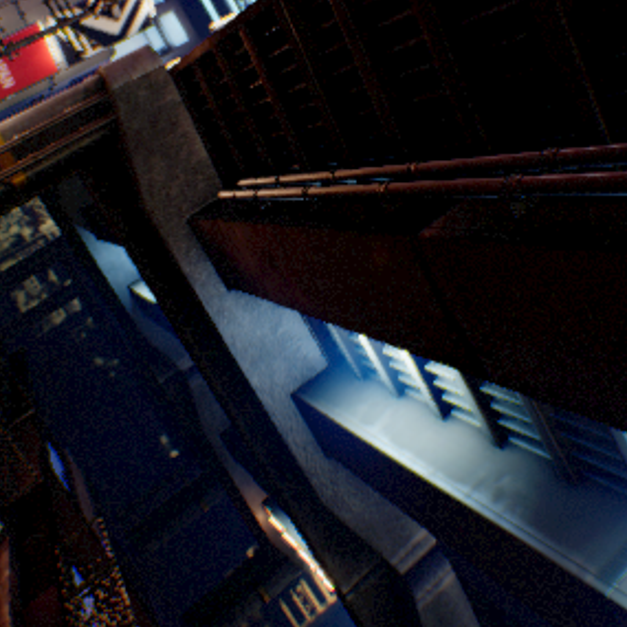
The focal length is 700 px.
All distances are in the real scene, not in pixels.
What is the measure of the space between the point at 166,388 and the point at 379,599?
2613 centimetres

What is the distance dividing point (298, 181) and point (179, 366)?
1320 inches

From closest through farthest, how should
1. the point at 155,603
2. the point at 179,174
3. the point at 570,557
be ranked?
the point at 570,557, the point at 179,174, the point at 155,603

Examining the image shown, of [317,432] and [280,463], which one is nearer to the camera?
[317,432]

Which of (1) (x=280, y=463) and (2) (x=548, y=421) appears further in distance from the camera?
(1) (x=280, y=463)

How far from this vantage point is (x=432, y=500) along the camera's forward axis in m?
14.2

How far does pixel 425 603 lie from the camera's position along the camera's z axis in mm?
22057

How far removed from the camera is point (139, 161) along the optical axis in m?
16.7

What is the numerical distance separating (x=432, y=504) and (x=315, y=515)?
26.5 feet

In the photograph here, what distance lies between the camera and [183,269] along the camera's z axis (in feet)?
57.8

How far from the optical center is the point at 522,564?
1197 centimetres

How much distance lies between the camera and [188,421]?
4723 centimetres

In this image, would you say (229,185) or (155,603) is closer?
(229,185)

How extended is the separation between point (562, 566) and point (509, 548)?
1.50 metres

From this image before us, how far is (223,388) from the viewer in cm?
2007

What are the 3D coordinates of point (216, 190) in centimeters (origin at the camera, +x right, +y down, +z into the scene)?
(-249, -322, 1765)

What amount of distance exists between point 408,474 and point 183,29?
5009 cm

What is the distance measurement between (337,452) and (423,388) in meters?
4.99

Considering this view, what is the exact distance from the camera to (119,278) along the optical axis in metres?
42.6

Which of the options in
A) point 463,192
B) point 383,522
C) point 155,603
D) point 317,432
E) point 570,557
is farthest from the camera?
point 155,603

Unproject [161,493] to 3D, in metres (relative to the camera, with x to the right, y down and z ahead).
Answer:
(-16.89, 18.98, 82.44)

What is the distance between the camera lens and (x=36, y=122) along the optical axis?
1613 cm

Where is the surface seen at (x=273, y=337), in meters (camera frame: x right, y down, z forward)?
(-1.07, 0.49, 18.90)
